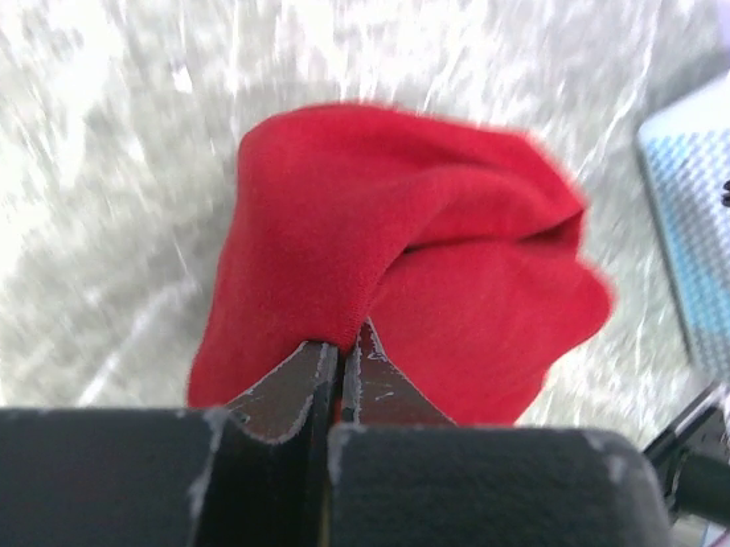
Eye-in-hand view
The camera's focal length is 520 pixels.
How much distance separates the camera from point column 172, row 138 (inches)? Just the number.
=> 10.6
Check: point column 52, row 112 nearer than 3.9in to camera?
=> No
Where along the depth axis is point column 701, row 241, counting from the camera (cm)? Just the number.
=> 45.8
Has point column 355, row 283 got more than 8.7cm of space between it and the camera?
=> Yes
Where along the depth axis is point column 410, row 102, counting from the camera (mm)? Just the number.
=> 346
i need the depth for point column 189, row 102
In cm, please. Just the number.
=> 27.3
